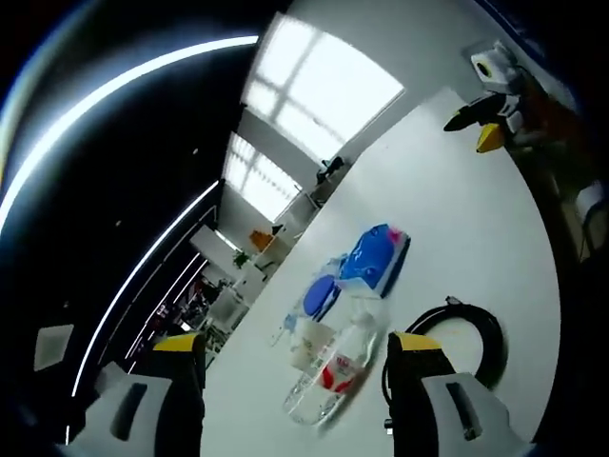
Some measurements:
Range to the spot at (201, 230), in m? Answer in JSON.
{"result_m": 5.441}

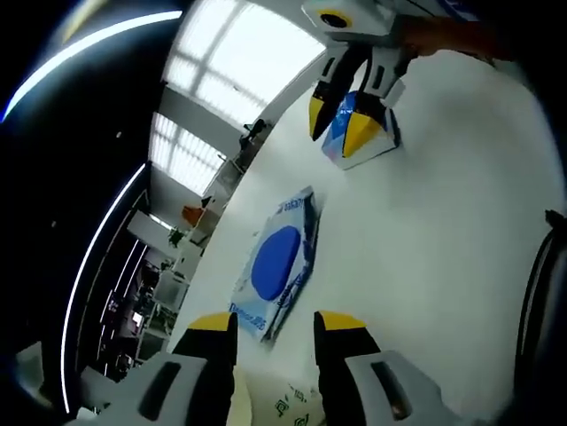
Range to the spot at (405, 316), in m? Answer in JSON.
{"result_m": 0.104}

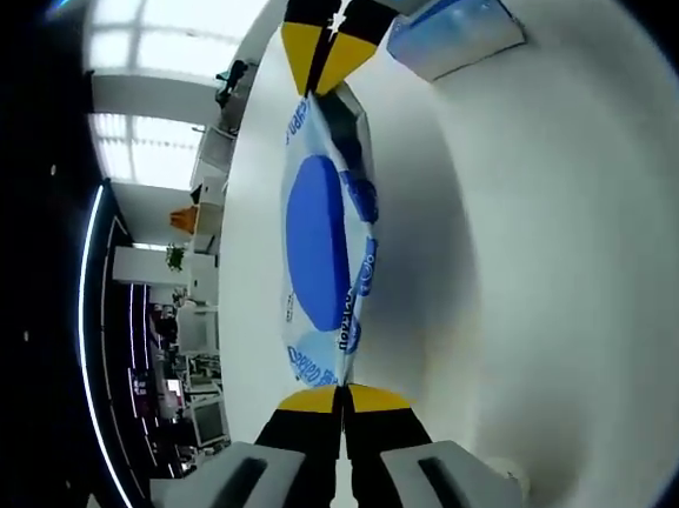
Range to the spot at (204, 439), in m? Answer in JSON.
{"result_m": 1.539}

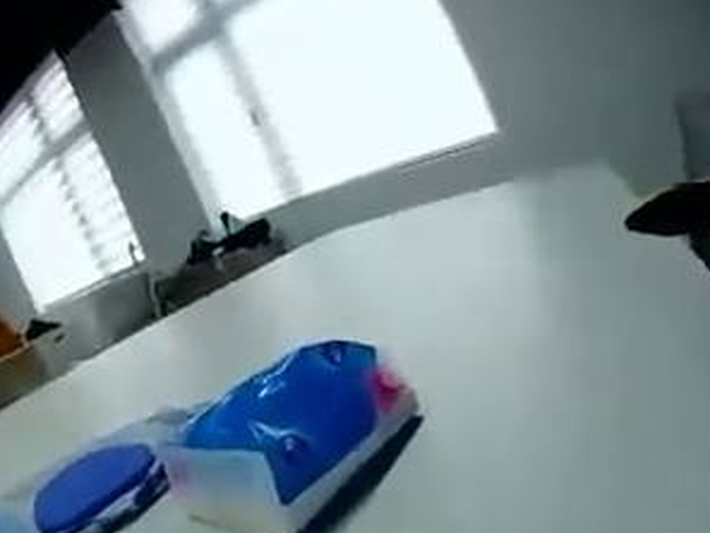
Range to the spot at (125, 433), in m? Answer in JSON.
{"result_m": 0.406}

